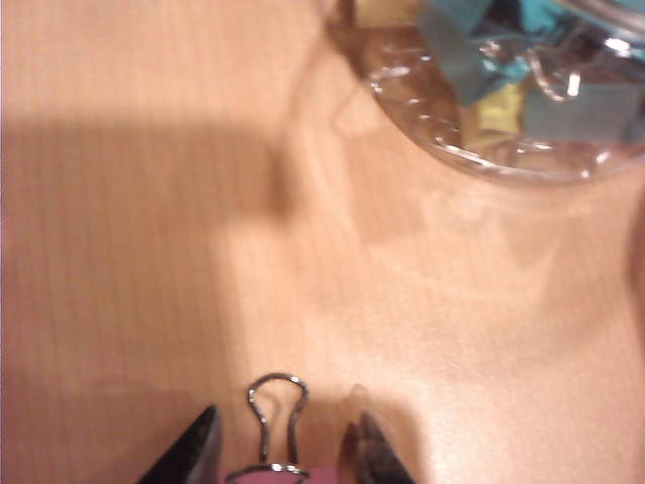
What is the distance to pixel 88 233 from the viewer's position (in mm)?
109

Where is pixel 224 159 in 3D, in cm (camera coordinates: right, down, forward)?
(-2.6, -2.0, 11.4)

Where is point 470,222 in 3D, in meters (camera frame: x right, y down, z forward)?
(0.036, -0.005, 0.116)

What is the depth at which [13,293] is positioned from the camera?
10.6 centimetres

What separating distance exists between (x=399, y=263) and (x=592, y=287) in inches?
1.92

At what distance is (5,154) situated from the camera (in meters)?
0.111

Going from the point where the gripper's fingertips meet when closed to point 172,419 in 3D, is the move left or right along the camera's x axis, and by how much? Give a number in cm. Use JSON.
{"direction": "left", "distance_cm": 2.6}

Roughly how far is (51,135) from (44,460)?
0.075m

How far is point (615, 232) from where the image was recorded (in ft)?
0.387

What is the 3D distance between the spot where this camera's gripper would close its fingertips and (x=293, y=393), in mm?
11

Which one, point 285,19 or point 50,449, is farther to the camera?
point 285,19

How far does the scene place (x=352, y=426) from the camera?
0.106m

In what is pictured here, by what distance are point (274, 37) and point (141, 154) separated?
0.150 feet

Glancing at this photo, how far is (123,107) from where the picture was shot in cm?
11.5

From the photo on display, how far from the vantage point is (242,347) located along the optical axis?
4.22 inches

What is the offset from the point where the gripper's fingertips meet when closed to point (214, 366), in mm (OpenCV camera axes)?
(-17, -8, 10)

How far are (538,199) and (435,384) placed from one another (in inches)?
2.12

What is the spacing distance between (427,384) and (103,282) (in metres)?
0.080

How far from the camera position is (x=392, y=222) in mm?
115

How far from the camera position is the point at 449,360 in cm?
11.0

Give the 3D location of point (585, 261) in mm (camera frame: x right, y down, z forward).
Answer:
(65, 5, 116)

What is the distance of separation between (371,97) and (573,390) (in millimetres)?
88
